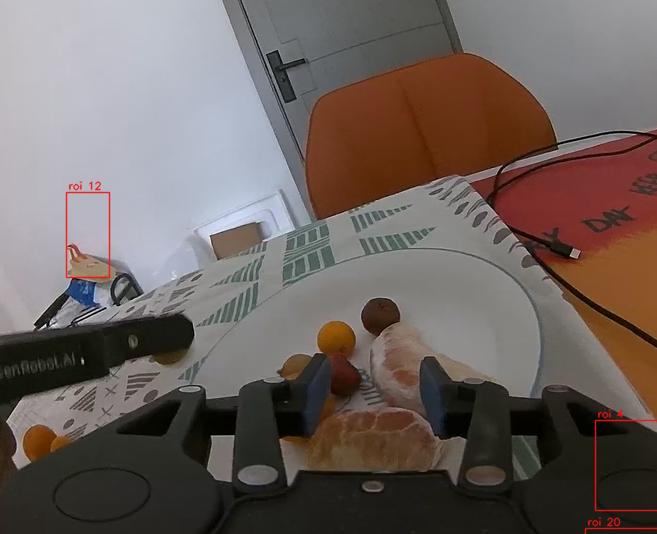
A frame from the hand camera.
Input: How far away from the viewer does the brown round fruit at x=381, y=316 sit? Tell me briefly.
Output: Somewhere near 24.7 cm.
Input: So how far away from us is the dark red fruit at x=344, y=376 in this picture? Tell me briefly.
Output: 20.8 cm or so.
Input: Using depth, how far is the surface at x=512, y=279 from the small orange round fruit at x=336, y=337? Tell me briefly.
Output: Around 11.1 cm.
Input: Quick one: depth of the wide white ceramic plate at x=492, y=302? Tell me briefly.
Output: The depth is 20.0 cm.
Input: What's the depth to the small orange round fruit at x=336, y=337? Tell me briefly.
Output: Close to 23.9 cm.
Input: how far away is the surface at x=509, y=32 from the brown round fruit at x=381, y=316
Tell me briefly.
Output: Around 120.7 cm, point to point.
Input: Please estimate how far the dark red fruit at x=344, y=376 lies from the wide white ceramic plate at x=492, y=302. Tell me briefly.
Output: Around 9.2 cm, point to point.
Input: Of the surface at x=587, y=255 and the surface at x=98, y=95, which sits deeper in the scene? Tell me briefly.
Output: Farther: the surface at x=98, y=95
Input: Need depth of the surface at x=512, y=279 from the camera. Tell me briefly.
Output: It's 19.6 cm away.
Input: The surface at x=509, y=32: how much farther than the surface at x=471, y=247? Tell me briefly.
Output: The gap is 68.3 cm.
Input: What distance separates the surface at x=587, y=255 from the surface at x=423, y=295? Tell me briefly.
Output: Around 13.7 cm.
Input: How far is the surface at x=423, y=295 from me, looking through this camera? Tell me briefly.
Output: 24.7 cm or so.
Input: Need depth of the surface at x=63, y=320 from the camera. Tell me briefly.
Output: The depth is 176.7 cm.
